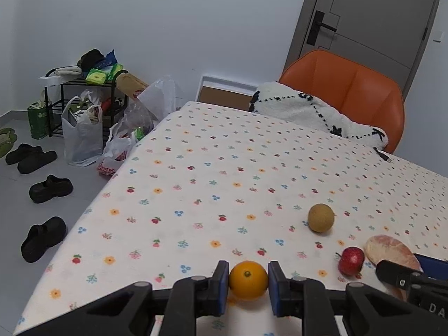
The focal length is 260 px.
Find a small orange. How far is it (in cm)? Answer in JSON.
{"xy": [247, 277], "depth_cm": 14.0}
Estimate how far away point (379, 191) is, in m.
0.339
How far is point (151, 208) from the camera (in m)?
0.208
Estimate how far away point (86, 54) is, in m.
1.200
